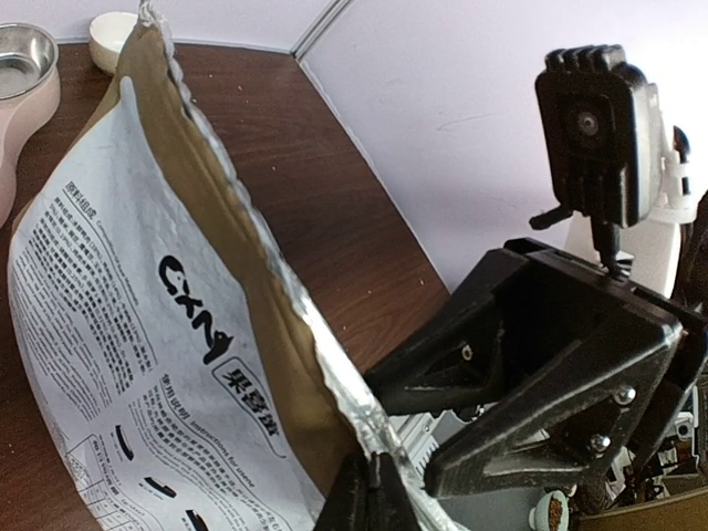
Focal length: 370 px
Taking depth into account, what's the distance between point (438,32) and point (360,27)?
It's about 19.2 centimetres.
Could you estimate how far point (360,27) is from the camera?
About 71.2 centimetres.
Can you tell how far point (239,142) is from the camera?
It's about 53.2 centimetres away.
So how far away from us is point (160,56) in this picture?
Maybe 9.9 centimetres.
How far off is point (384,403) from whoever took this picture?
Approximately 12.4 centimetres.
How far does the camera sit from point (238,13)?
Roughly 58.0 centimetres from the viewpoint.
